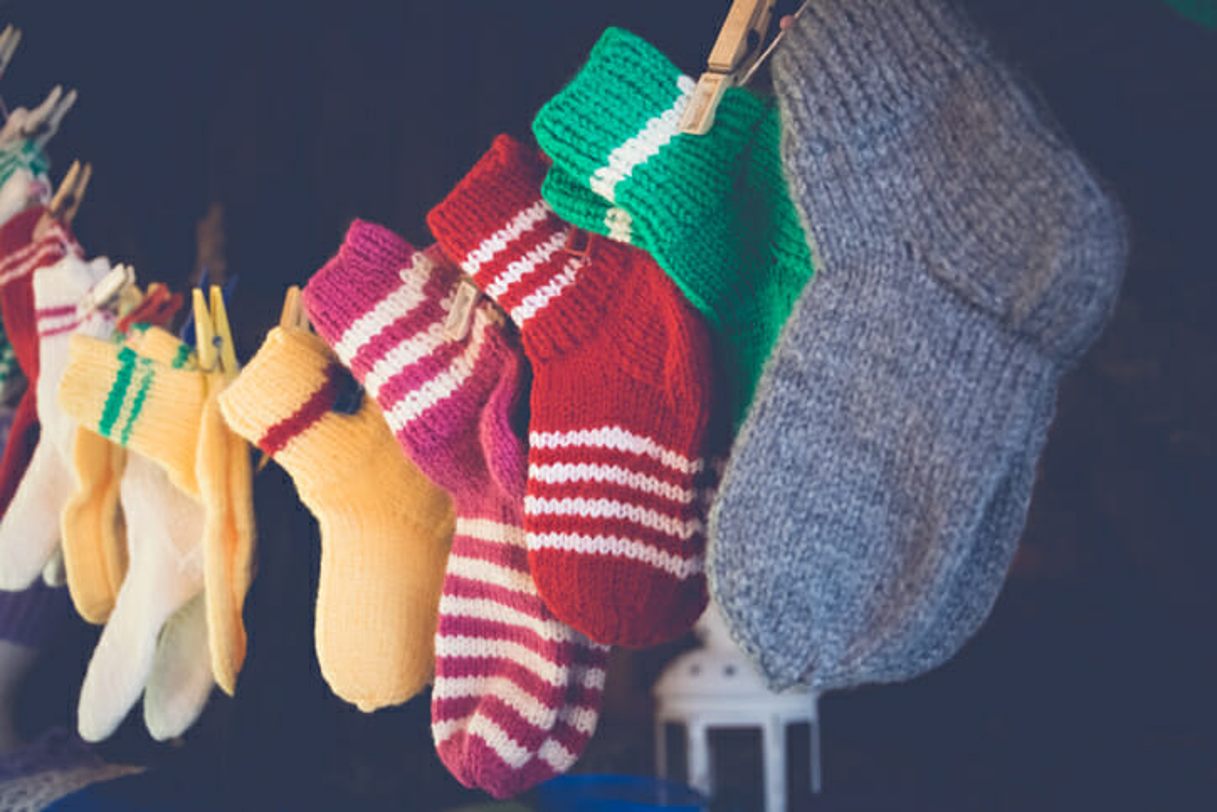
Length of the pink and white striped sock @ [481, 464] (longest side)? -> It's about 0.158 m long.
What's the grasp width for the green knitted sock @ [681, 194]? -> 0.048 m
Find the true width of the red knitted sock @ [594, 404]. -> roughly 0.045 m
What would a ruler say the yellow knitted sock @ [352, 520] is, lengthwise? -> Estimated 0.116 m.
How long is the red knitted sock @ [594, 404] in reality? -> It comes to about 0.127 m.
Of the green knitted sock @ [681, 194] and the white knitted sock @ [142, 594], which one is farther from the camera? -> That would be the white knitted sock.
